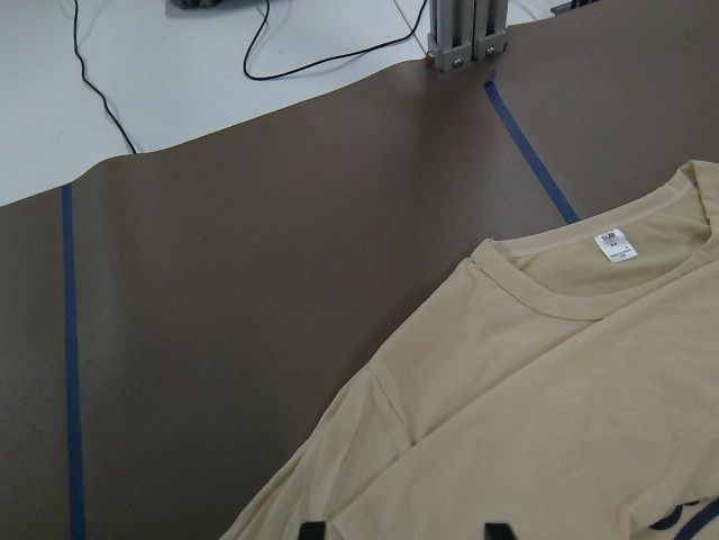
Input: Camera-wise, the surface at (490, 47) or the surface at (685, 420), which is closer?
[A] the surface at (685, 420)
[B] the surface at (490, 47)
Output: [A] the surface at (685, 420)
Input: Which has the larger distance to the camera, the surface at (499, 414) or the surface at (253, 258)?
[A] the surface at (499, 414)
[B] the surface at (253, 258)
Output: [B] the surface at (253, 258)
